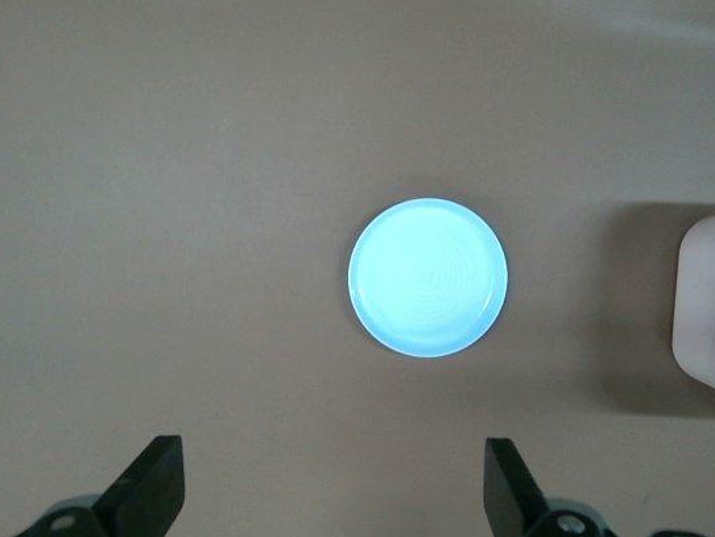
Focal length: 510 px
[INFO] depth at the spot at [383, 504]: 63 cm
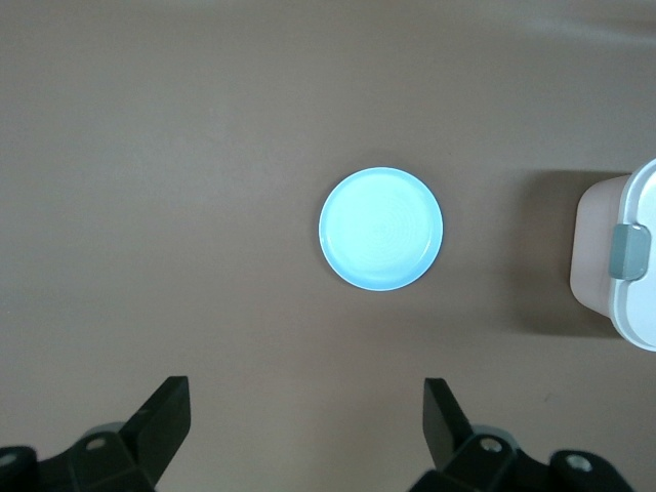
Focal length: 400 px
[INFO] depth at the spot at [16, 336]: 64 cm
